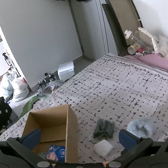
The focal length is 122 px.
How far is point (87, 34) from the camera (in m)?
1.406
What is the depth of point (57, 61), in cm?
152.6
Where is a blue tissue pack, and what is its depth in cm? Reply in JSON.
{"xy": [57, 153], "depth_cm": 32.7}
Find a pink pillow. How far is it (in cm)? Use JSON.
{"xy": [157, 61], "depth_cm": 55.9}
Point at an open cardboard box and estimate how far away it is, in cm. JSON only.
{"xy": [71, 121], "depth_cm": 35.2}
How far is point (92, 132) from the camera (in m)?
0.379
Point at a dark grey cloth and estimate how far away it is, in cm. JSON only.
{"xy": [104, 129], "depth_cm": 34.8}
